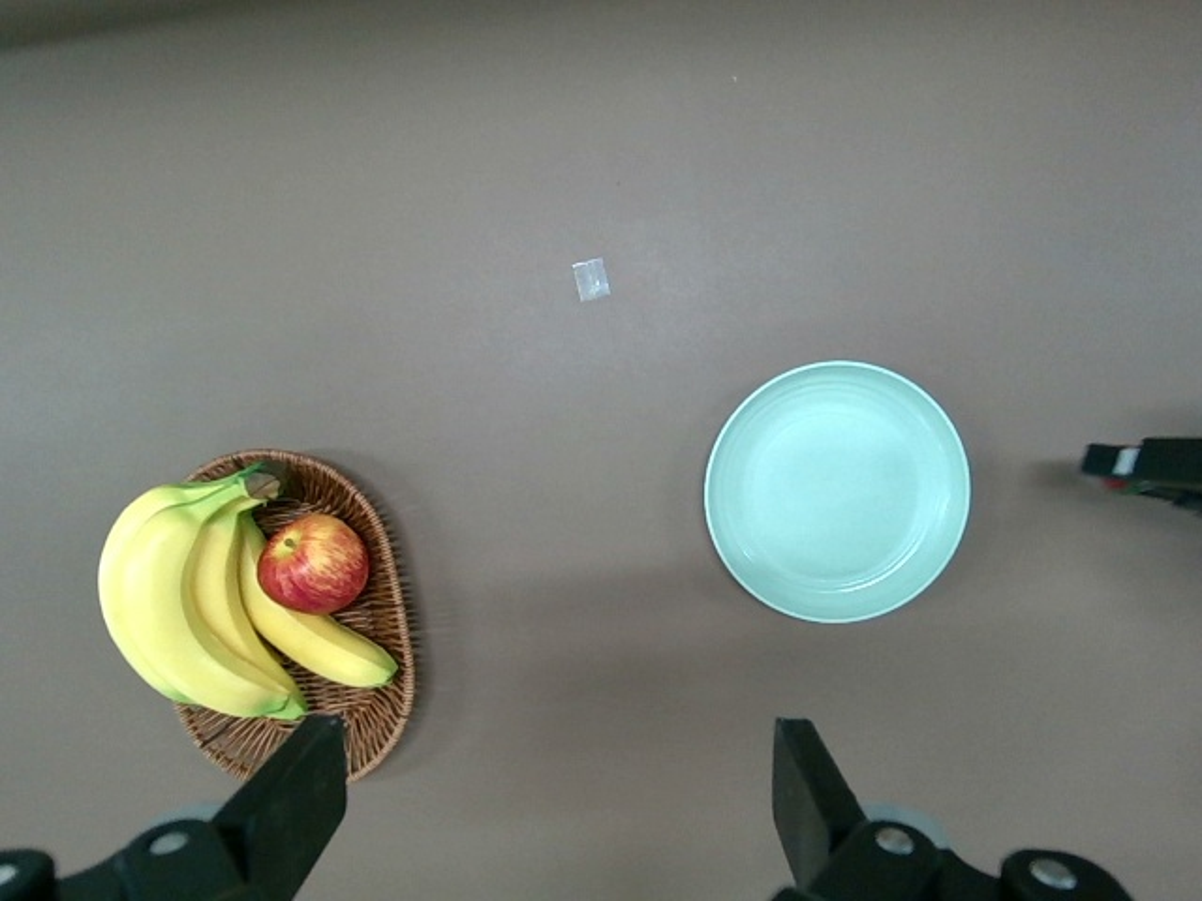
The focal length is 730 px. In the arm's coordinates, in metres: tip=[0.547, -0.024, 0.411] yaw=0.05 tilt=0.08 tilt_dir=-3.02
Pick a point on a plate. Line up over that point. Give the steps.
Plate: pixel (836, 473)
Going straight down, the gripper lands at: (634, 487)
Error right in the picture ≈ 0.157 m
Error up in the picture ≈ 0.009 m
Picture right, in the arm's axes = (cos(yaw), sin(yaw)) = (cos(0.05), sin(0.05)) = (0.999, 0.050)
Picture up, in the arm's axes = (-sin(yaw), cos(yaw)) = (-0.050, 0.999)
Move = error right * picture right + error up * picture up = 0.157 * (0.999, 0.050) + 0.009 * (-0.050, 0.999) = (0.156, 0.017) m
Target = tip + move = (0.547, -0.024) + (0.156, 0.017) = (0.703, -0.007) m
Length of the move = sqrt(0.156^2 + 0.017^2) = 0.157 m
Lined up to begin with (within 0.02 m)? 0.157 >= 0.02, so no
